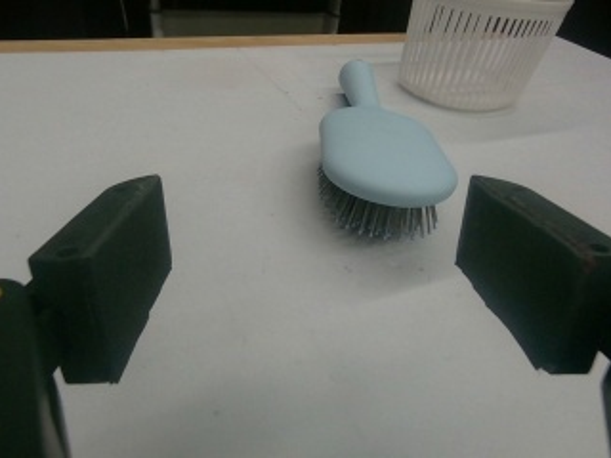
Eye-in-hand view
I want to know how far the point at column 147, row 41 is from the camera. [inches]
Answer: 18.8
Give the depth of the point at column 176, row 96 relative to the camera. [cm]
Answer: 33.1
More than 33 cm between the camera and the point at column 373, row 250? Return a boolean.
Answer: false
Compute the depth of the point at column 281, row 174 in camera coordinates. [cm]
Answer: 26.7
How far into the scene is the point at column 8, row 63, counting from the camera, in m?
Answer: 0.334
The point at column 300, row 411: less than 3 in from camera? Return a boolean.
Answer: false
